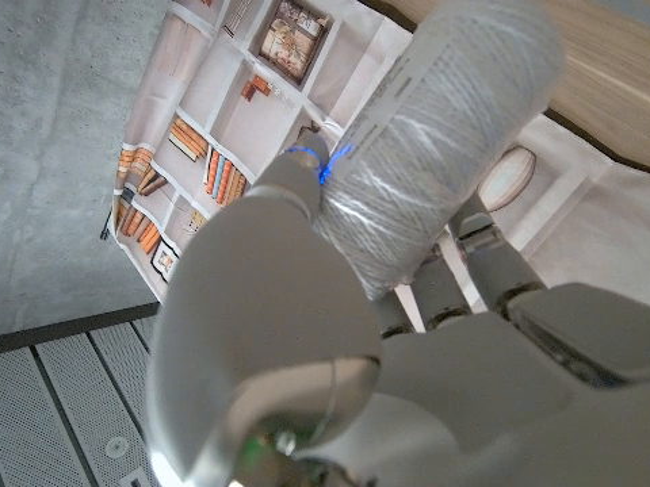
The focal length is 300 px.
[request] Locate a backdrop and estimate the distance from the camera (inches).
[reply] (239, 123), 29.0 inches
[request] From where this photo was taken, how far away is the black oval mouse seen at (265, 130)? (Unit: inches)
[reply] no black oval mouse in this image
